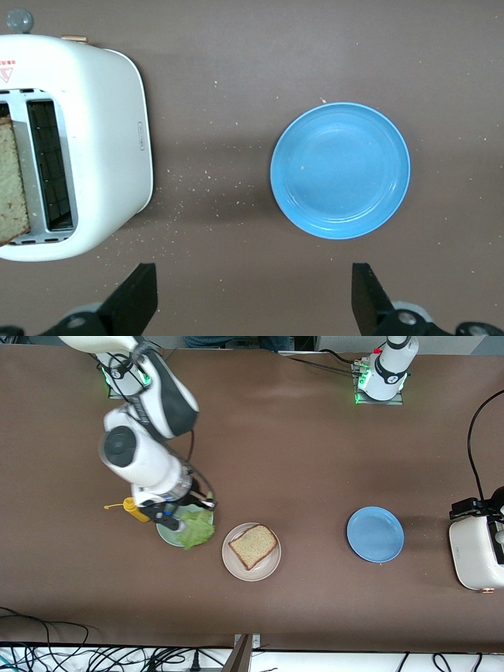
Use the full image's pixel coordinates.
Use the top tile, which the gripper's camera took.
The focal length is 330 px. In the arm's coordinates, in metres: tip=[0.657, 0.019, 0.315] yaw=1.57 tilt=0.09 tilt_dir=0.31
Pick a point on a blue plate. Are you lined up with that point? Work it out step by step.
Blue plate: at (341, 171)
Where the gripper would land: (262, 149)
Error right in the picture ≈ 0.113 m
Error up in the picture ≈ -0.034 m
Picture right, in the arm's axes = (cos(yaw), sin(yaw)) = (cos(1.57), sin(1.57)) = (0.001, 1.000)
Picture up, in the arm's axes = (-sin(yaw), cos(yaw)) = (-1.000, 0.001)
Move = error right * picture right + error up * picture up = 0.113 * (0.001, 1.000) + (-0.034) * (-1.000, 0.001) = (0.034, 0.113) m
Goal = tip + move = (0.657, 0.019) + (0.034, 0.113) = (0.691, 0.132) m
Distance to move = sqrt(0.034^2 + 0.113^2) = 0.118 m
Lined up (within 0.02 m)? 0.118 >= 0.02, so no
